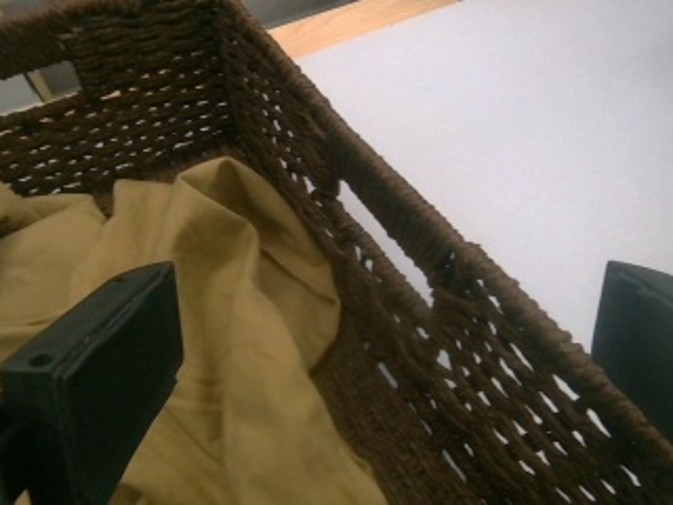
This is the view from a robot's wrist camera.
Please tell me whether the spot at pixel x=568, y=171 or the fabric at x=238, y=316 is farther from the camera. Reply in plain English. the spot at pixel x=568, y=171
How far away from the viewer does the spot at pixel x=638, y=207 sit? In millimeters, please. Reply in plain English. That's 317 mm.
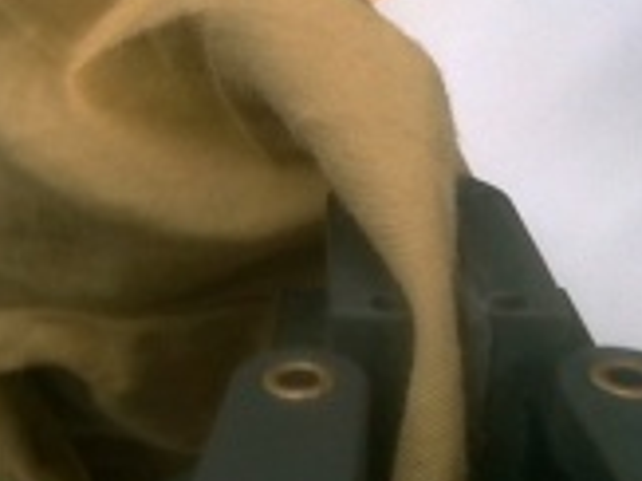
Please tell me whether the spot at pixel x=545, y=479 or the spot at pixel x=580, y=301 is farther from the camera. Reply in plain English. the spot at pixel x=580, y=301
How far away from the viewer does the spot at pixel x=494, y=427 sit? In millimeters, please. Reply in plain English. That's 84 mm.
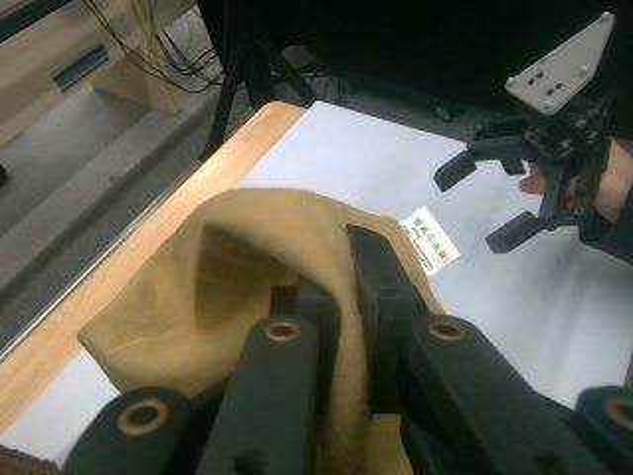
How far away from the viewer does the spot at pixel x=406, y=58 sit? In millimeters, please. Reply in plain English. That's 1452 mm.
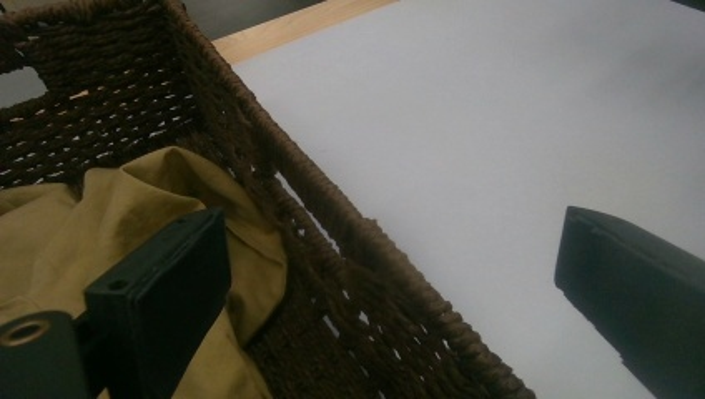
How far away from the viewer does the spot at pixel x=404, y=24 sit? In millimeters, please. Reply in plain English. That's 445 mm.
